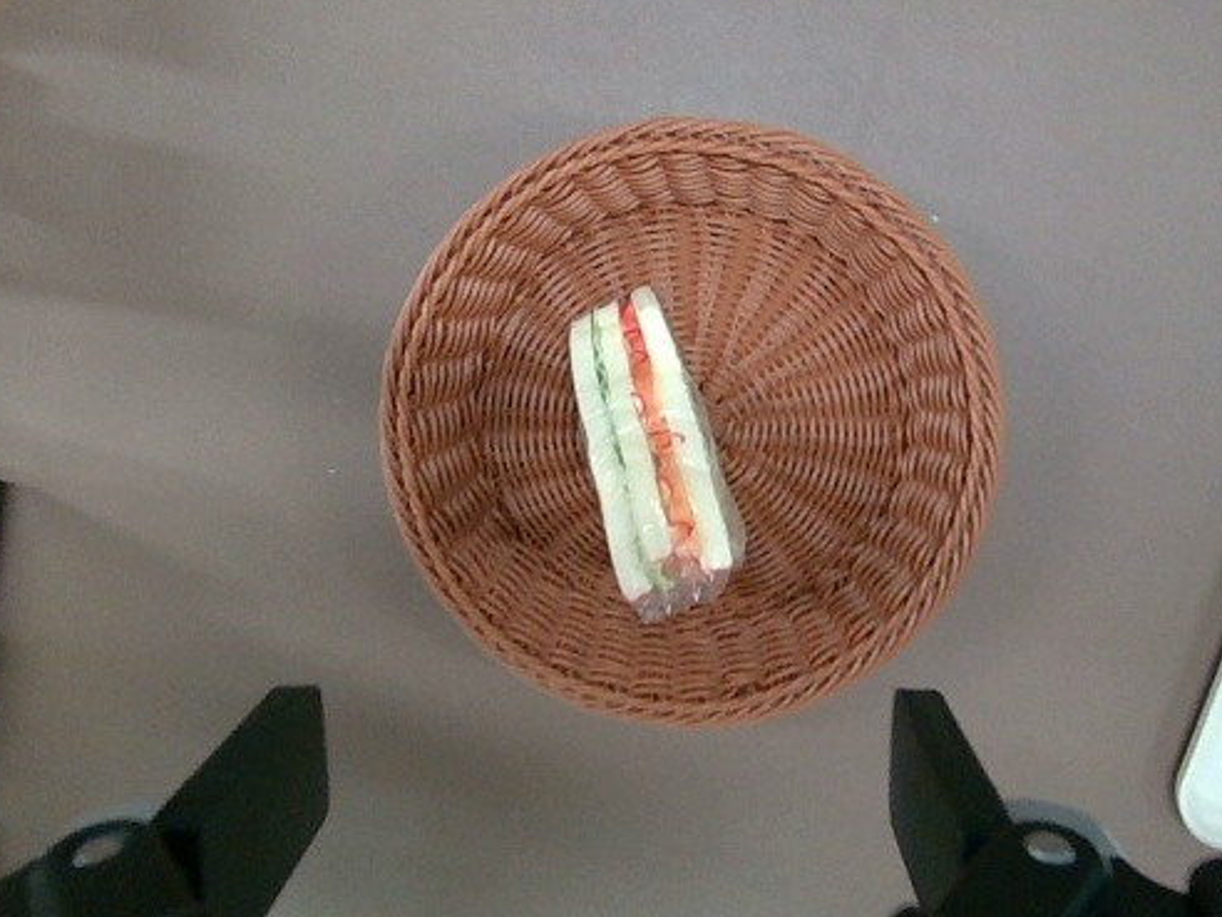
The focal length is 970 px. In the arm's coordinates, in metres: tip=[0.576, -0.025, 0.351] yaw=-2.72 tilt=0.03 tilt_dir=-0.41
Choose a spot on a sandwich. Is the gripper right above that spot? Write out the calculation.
Sandwich: at (654, 448)
Spot straight below the gripper: (667, 427)
Error right in the picture ≈ -0.006 m
Error up in the picture ≈ -0.008 m
Picture right, in the arm's axes = (cos(yaw), sin(yaw)) = (cos(-2.72), sin(-2.72)) = (-0.912, -0.409)
Picture up, in the arm's axes = (-sin(yaw), cos(yaw)) = (0.409, -0.912)
Move = error right × picture right + error up × picture up = -0.006 × (-0.912, -0.409) + (-0.008) × (0.409, -0.912) = (0.002, 0.010) m
Target = tip + move = (0.576, -0.025) + (0.002, 0.010) = (0.578, -0.015) m
Distance to move = √(0.002² + 0.010²) = 0.010 m
Lined up (within 0.02 m)? 0.010 < 0.02, so yes
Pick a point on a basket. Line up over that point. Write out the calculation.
Basket: at (880, 279)
Spot straight below the gripper: (667, 427)
Error right in the picture ≈ 0.103 m
Error up in the picture ≈ 0.060 m
Picture right, in the arm's axes = (cos(yaw), sin(yaw)) = (cos(-2.72), sin(-2.72)) = (-0.912, -0.409)
Picture up, in the arm's axes = (-sin(yaw), cos(yaw)) = (0.409, -0.912)
Move = error right × picture right + error up × picture up = 0.103 × (-0.912, -0.409) + 0.060 × (0.409, -0.912) = (-0.069, -0.097) m
Target = tip + move = (0.576, -0.025) + (-0.069, -0.097) = (0.507, -0.122) m
Distance to move = √((-0.069)² + (-0.097)²) = 0.119 m
Lined up before moving (within 0.02 m)? 0.119 ≥ 0.02, so no
